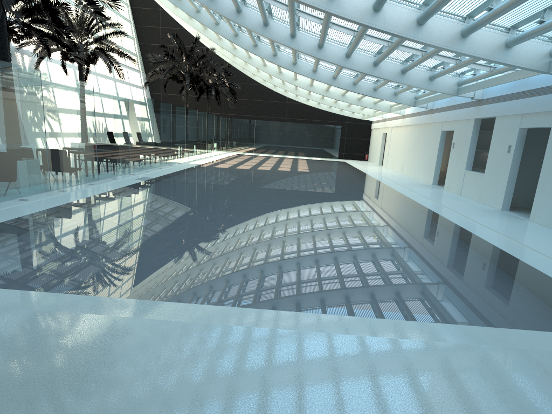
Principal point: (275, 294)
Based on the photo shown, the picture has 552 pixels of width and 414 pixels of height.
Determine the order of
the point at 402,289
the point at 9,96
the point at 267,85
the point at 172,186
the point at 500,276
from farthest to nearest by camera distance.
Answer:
the point at 267,85
the point at 172,186
the point at 9,96
the point at 500,276
the point at 402,289

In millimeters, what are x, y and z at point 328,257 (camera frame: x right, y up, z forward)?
(782, 557, 7064)

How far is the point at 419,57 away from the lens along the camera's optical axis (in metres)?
13.2

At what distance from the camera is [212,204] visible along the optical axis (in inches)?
448

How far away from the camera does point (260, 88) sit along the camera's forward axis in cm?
3884

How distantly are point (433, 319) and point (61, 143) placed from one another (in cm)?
1049

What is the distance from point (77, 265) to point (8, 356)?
102 inches

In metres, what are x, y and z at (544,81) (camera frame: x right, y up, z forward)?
(6.68, 5.30, 11.70)

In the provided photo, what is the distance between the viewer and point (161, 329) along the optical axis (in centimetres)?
405

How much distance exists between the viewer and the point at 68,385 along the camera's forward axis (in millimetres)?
3095

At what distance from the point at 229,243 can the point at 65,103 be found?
287 inches

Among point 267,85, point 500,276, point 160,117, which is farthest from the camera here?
point 267,85

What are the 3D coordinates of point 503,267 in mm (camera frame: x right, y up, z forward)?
(3491, 420, 7220)

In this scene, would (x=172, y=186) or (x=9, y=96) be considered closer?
(x=9, y=96)

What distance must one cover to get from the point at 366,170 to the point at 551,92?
55.0ft

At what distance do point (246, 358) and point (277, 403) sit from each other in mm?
655

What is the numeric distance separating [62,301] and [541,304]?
5.33 metres

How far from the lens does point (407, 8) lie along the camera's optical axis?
31.9 ft

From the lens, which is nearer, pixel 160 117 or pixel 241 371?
pixel 241 371

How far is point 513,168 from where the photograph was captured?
13.3 meters

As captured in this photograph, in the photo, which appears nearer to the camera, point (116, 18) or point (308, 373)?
point (308, 373)

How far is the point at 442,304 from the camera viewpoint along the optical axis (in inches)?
210

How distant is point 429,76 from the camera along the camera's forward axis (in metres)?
15.6
